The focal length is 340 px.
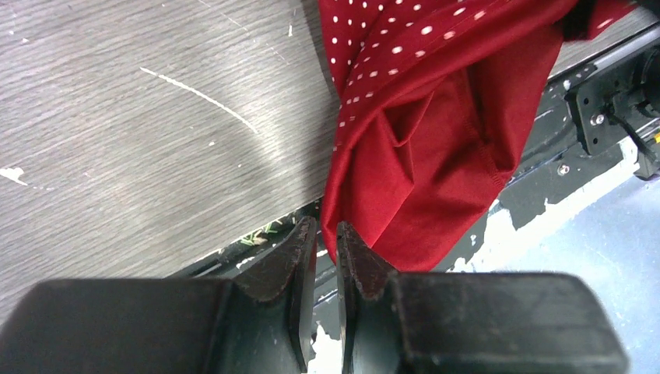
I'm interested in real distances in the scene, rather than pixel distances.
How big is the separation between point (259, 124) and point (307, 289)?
0.151 m

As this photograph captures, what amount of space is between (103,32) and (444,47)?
20.3 centimetres

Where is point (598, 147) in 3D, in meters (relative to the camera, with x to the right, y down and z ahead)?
(0.258, -0.040, 0.320)

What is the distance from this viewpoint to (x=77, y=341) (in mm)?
31

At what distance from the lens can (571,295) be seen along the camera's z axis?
0.110ft

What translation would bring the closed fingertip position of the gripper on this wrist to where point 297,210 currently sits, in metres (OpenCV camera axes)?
(-0.021, -0.002, 0.099)

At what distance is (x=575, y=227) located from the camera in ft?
1.096

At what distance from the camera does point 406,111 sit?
0.228 m

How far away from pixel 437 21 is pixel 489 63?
0.071 metres

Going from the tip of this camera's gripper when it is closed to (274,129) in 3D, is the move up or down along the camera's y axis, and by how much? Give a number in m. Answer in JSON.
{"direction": "up", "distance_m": 0.059}

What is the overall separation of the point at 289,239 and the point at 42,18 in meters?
0.200

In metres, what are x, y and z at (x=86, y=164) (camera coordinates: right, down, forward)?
(-0.149, -0.015, 0.204)

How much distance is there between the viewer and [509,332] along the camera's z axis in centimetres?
3.1

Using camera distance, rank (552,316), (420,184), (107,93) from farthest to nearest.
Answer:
(420,184)
(107,93)
(552,316)

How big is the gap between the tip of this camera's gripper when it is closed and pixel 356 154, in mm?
76

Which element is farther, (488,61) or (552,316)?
(488,61)

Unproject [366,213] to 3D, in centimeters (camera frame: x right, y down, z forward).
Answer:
(2.4, 1.5, 21.8)

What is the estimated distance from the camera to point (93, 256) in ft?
0.698

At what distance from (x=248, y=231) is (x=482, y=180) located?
18.6 cm

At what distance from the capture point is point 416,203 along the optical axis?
0.270m

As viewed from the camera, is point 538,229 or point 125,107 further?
point 538,229

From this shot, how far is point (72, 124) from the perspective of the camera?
199 mm

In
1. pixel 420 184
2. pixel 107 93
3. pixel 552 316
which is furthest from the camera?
pixel 420 184

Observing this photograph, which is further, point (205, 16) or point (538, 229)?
point (538, 229)

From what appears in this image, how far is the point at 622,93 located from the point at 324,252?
1.040 feet

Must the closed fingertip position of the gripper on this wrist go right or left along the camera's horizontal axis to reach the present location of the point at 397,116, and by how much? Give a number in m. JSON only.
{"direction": "right", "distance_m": 0.049}

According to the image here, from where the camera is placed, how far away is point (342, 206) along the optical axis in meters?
0.222
